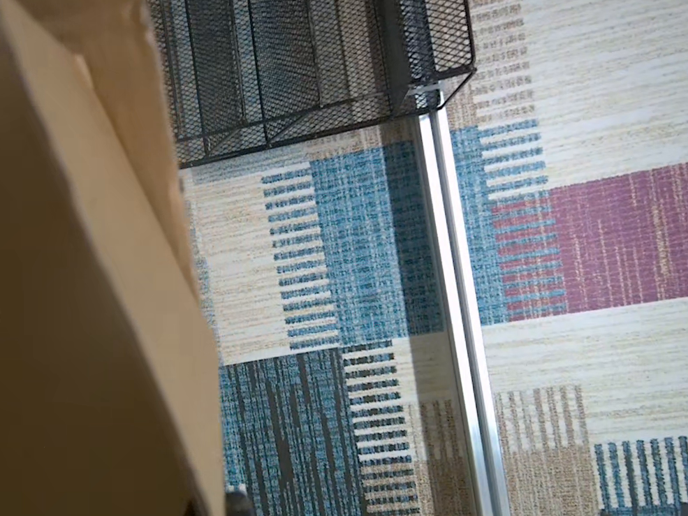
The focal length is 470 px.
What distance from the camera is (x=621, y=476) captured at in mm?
624

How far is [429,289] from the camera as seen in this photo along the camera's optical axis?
60.1cm

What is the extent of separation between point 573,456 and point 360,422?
0.765ft

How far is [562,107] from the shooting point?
60.0cm

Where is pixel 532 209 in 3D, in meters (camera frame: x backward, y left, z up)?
(-0.605, -0.198, 0.051)

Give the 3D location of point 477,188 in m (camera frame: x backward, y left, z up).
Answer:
(-0.600, -0.141, 0.074)

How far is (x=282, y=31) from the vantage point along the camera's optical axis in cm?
55.5

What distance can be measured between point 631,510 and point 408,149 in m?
0.447

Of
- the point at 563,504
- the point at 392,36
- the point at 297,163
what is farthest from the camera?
the point at 563,504

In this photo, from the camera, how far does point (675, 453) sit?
62.8 centimetres

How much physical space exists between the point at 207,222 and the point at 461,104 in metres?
0.319

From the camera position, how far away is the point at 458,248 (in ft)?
1.844

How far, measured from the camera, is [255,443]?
0.578 m

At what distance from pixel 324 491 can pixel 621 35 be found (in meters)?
0.577

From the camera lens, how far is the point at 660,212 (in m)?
0.615

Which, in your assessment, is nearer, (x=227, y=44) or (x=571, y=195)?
(x=227, y=44)

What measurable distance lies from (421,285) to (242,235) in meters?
0.219

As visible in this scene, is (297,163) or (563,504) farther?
(563,504)

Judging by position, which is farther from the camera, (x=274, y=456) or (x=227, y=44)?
(x=274, y=456)

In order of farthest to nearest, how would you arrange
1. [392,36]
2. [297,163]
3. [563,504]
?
1. [563,504]
2. [297,163]
3. [392,36]

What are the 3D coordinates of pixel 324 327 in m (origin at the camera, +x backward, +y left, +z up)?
(-0.588, 0.029, -0.079)

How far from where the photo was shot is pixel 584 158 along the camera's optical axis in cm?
60.6

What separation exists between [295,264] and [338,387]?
0.149 m
